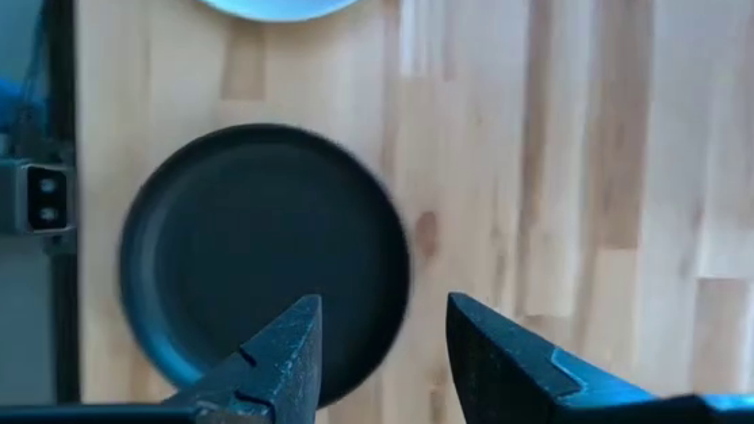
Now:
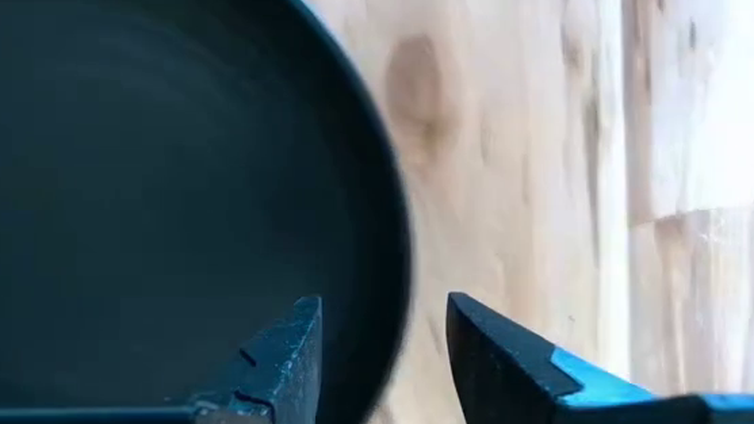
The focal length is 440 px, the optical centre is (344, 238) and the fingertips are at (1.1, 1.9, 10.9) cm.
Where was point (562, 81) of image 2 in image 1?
[487, 242]
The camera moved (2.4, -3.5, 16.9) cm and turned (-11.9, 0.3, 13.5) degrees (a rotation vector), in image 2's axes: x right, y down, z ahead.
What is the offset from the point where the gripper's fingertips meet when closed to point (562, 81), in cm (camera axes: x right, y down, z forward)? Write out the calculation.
In image 1: (487, 242)
Lens distortion: small
With the camera's turn undone = (487, 242) rotated by (11.9, -0.3, -13.5) degrees = (474, 116)
Shift in x = 474 - 562 = -88 px
Pixels from centre = 474 - 344 = 130 px
Depth = (focal length · move right - pixels from centre · move ahead) / shift = (440 · 2.4 - 130 · 16.9) / (-88) = (1056 - 2197) / (-88) = -1141 / (-88) = 13.0 cm
Right of the camera = (x - centre x) · depth / focal length = (562 - 344) · 13.0 / 440 = 6.4 cm
Down from the camera = (y - centre y) · depth / focal length = (81 - 238) · 13.0 / 440 = -4.6 cm
Offset = (right, down, depth) - fingertips = (6.4, -4.6, 13.0) - (1.1, 1.9, 10.9) = (5.3, -6.5, 2.1) cm
Between the fingers? no
